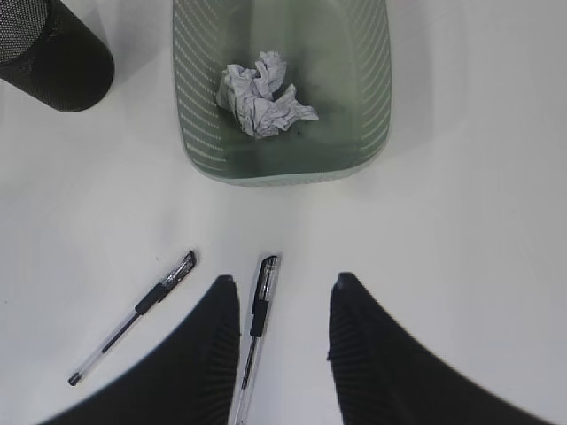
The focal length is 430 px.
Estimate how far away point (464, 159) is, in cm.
37.6
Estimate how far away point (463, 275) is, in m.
0.363
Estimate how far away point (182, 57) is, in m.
0.330
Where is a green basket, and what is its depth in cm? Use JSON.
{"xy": [331, 42], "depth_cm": 39.8}
